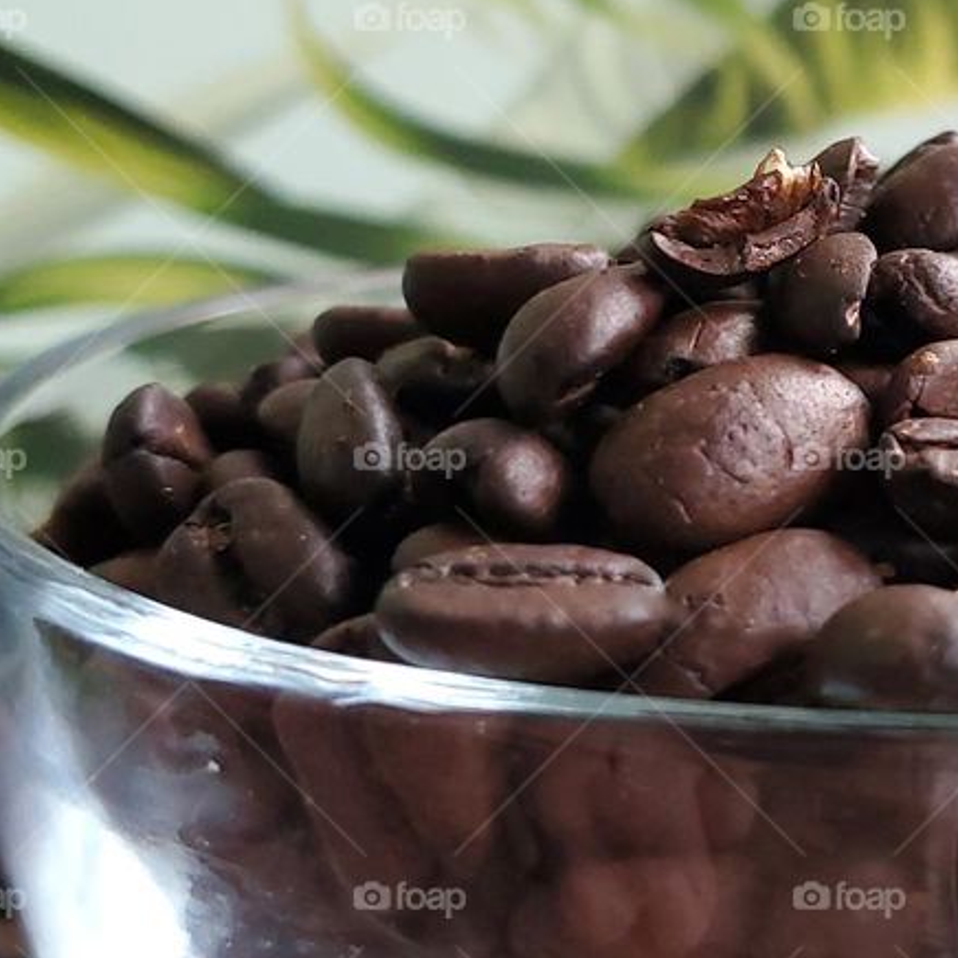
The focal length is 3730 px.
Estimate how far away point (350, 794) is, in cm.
14.1
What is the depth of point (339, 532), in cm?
15.7
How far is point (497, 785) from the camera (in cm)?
13.9
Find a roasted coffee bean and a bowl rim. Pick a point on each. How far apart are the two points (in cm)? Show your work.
Roasted coffee bean: at (526, 611), depth ≈ 14.3 cm
Bowl rim: at (631, 708), depth ≈ 13.7 cm
Difference in the image plane ≈ 0.5 cm
Depth difference = 14.3 - 13.7 = 0.6 cm
Total distance = √(difference in the image plane² + depth difference²) = √(0.5² + 0.6²) = 0.8 cm
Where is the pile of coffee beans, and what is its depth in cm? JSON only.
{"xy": [923, 453], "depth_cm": 15.1}
